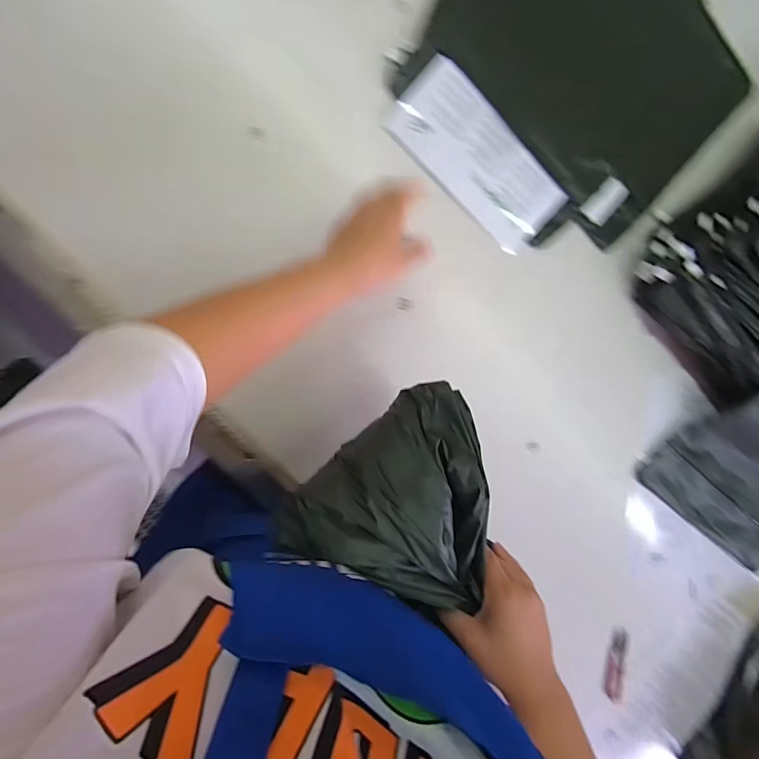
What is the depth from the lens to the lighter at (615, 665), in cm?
60.6
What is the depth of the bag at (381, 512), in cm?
38.0
